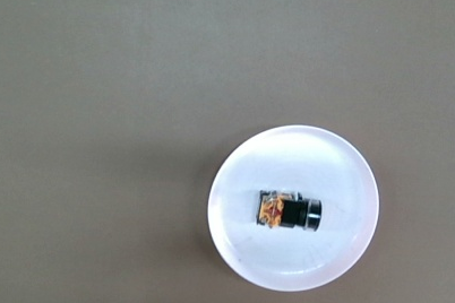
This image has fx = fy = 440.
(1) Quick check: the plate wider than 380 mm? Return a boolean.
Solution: False
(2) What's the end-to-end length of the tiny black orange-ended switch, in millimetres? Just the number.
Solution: 66
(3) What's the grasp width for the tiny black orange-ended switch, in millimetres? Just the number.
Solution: 36
